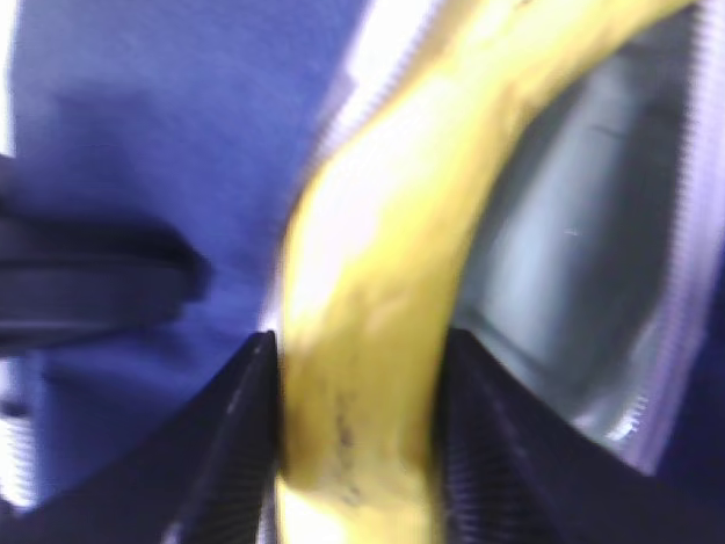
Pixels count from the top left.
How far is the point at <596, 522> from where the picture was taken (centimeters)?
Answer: 6.0 centimeters
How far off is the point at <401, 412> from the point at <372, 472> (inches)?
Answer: 0.5 inches
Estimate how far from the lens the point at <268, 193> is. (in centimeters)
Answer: 10.4 centimeters
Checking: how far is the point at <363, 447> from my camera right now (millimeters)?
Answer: 101 millimeters
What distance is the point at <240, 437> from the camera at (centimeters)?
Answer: 8.9 centimeters
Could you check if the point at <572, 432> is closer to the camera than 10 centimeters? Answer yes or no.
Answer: yes
